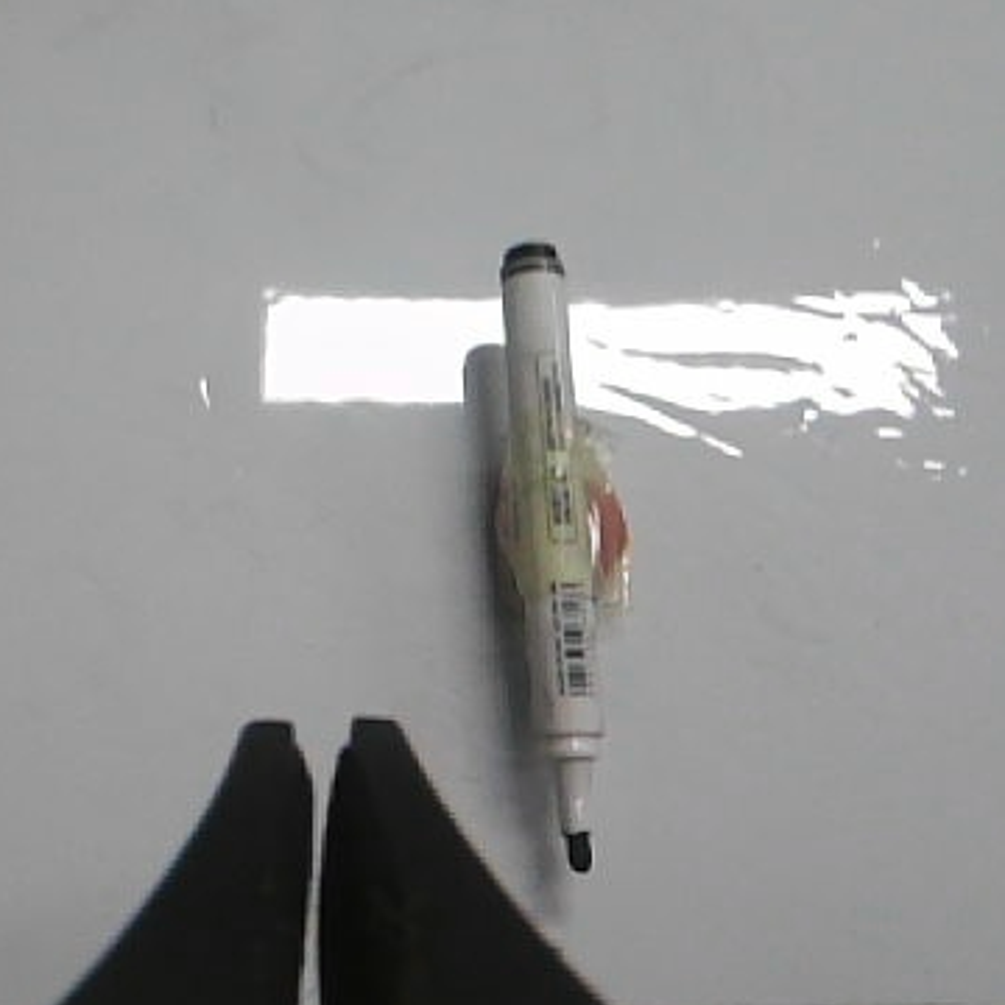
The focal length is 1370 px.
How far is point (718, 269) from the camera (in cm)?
36.3
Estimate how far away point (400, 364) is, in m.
0.342
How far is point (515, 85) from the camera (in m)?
0.378
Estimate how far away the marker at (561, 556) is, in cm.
31.6
